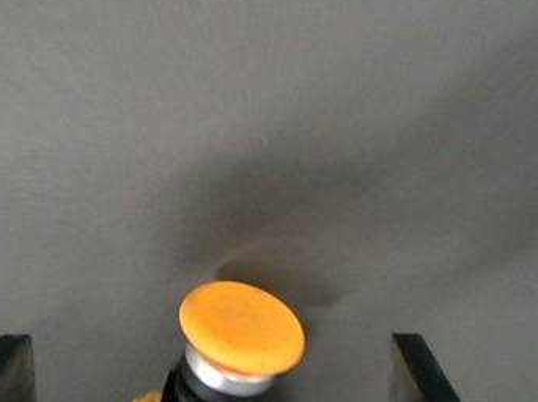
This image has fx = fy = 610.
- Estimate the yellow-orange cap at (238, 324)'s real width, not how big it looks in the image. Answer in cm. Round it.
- Somewhere near 4 cm.
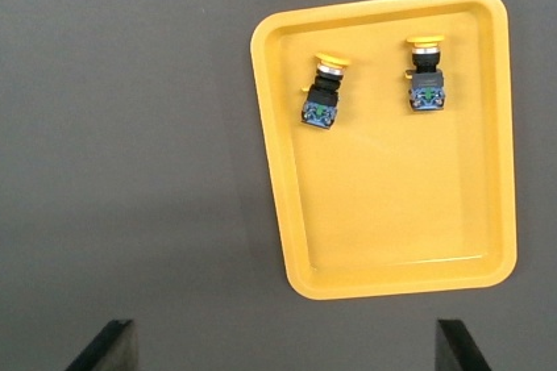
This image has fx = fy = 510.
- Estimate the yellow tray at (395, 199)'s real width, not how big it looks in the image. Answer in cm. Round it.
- Somewhere near 26 cm.
